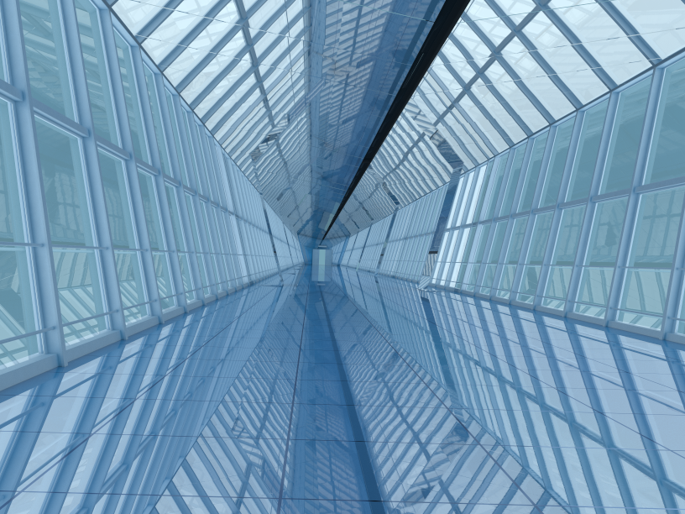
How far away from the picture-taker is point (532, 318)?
13786 mm

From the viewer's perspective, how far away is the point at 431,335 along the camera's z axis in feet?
32.9

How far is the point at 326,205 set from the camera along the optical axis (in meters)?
40.0

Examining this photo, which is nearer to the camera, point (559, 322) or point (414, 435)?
point (414, 435)

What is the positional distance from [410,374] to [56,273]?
20.5 metres

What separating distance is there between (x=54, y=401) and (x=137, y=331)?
13.7ft

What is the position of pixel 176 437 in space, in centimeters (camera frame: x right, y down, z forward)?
(-86, 88, 414)

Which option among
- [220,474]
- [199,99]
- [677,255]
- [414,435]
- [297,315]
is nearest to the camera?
[220,474]

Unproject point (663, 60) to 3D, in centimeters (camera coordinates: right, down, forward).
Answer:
(570, -335, 1219)

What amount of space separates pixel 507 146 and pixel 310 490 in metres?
20.0

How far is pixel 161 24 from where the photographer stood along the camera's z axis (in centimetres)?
1059

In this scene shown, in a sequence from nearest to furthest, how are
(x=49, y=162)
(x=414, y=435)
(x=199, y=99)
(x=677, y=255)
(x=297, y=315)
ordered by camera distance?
(x=414, y=435) < (x=677, y=255) < (x=297, y=315) < (x=199, y=99) < (x=49, y=162)

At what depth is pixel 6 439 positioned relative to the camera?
3.96 m

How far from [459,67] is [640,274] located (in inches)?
950

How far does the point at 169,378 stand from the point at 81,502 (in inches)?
113

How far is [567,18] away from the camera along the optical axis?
8.42 metres

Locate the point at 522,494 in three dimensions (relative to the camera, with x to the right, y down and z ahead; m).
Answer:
(0.75, 0.93, 3.40)

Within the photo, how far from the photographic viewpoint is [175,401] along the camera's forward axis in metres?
5.05

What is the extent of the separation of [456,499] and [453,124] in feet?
43.3

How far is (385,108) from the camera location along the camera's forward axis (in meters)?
12.9

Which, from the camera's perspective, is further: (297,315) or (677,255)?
(297,315)

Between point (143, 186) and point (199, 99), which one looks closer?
point (199, 99)

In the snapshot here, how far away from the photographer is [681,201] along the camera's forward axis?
33.4 m
